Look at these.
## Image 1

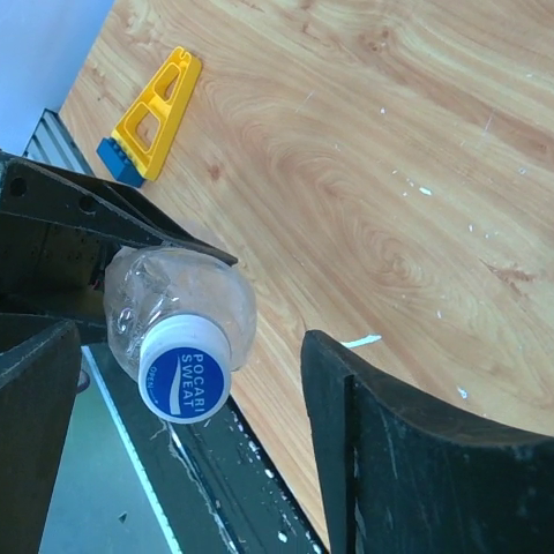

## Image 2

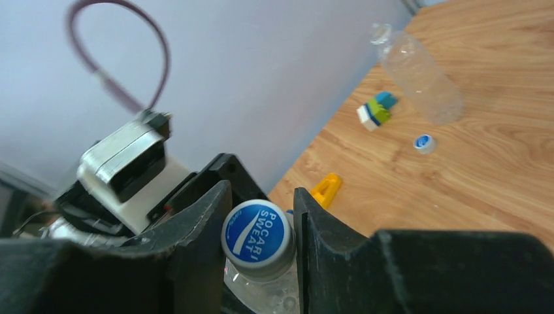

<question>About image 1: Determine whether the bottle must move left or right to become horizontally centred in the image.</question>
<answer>Right</answer>
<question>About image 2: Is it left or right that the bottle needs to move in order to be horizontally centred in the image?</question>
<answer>Left</answer>
